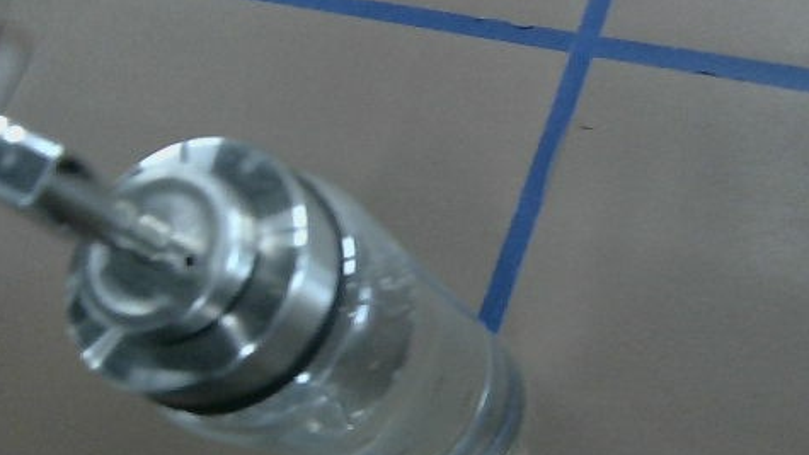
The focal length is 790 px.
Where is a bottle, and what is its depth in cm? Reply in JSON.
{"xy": [239, 293], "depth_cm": 14.1}
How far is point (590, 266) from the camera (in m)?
0.30
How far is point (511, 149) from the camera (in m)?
0.33
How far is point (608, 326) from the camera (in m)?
0.29
